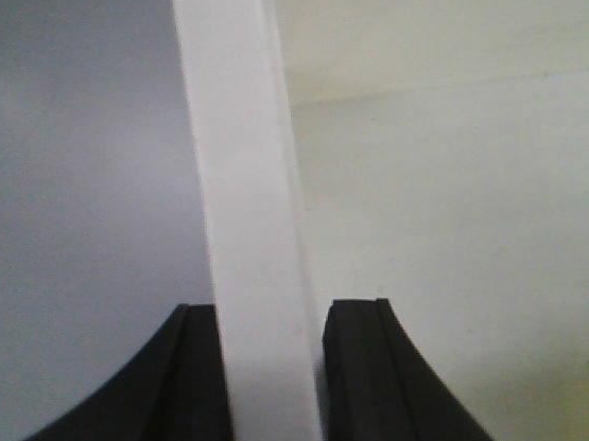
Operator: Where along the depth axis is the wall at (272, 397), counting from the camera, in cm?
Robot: 8.7 centimetres
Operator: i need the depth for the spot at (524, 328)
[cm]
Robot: 31.1 centimetres
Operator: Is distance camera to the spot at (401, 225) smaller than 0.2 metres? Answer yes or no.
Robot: No
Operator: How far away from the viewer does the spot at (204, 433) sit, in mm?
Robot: 78 millimetres
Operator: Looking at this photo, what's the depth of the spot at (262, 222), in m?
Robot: 0.095 metres
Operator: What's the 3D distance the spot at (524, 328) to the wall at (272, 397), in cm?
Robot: 26.4 centimetres
